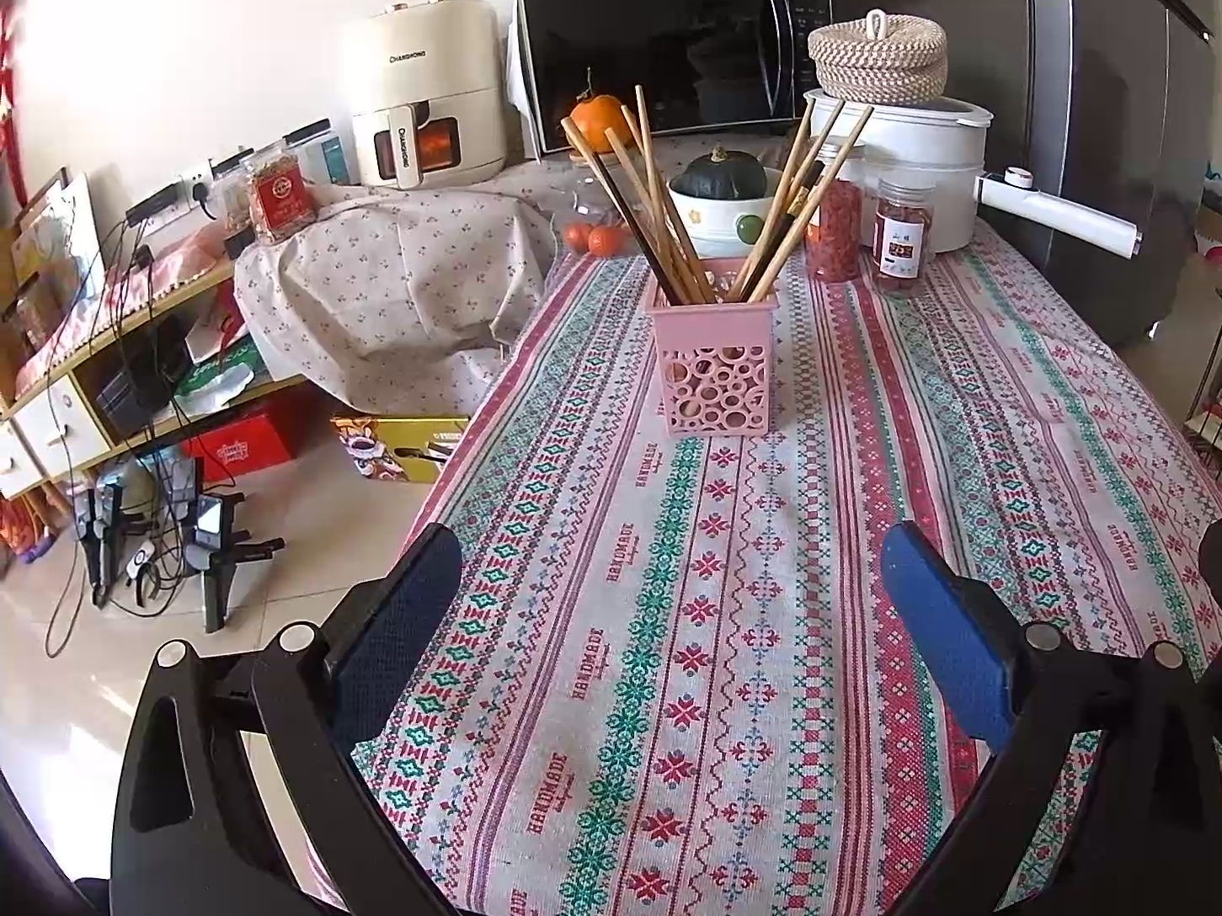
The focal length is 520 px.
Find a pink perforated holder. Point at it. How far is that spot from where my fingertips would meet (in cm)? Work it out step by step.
Where the fingertips would meet: pixel (672, 521), depth ≈ 13.1 cm
Pink perforated holder: pixel (714, 354), depth ≈ 32.5 cm
Forward = object depth - fingertip depth = 32.5 - 13.1 = 19.4 cm
Right of the fingertips ≈ 2.6 cm
Down from the fingertips ≈ -5.4 cm
Distance = sqrt(forward^2 + right^2 + down^2) = sqrt(19.4^2 + 2.6^2 + (-5.4)^2) = 20.3 cm
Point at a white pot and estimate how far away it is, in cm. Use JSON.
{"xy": [919, 165], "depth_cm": 49.0}
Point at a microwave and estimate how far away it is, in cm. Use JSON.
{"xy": [666, 55], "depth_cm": 62.1}
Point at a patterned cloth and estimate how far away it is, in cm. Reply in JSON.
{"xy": [742, 594], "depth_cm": 26.0}
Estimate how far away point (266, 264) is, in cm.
59.5
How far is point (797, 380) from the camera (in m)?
0.409
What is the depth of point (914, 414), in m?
0.359
